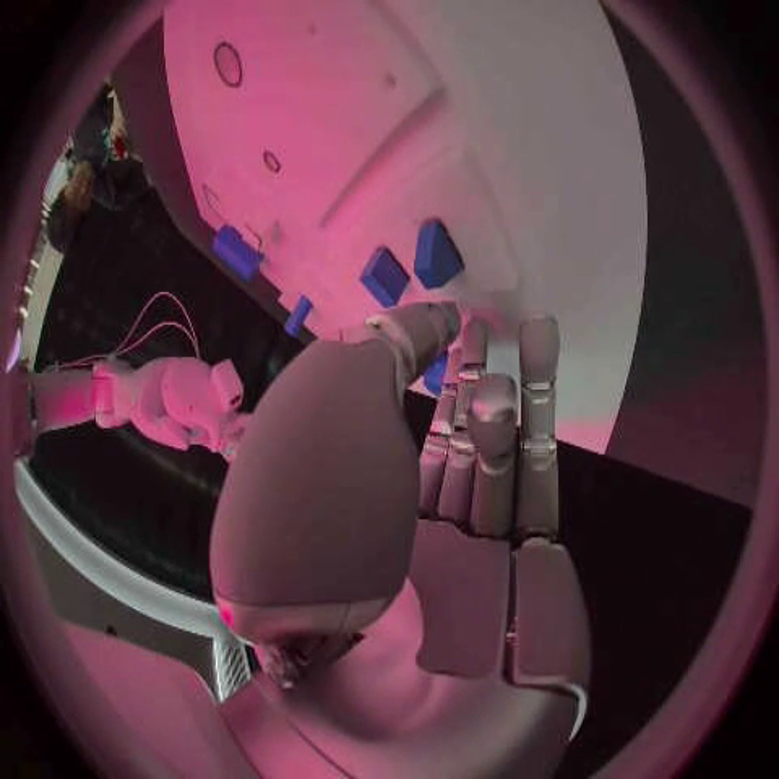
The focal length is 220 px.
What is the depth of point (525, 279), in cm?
7.7
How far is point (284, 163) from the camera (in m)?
0.082
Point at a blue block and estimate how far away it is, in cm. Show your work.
Pixel: (437, 260)
Edges: (419, 231), (448, 282)
Apparent size = sqrt((448 - 419)^2 + (282 - 231)^2) = 59 px
Actual size: about 2.0 cm
Depth = focal length * actual size / apparent size = 220 * 2.0 / 59 = 7.5 cm
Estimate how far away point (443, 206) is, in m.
0.069
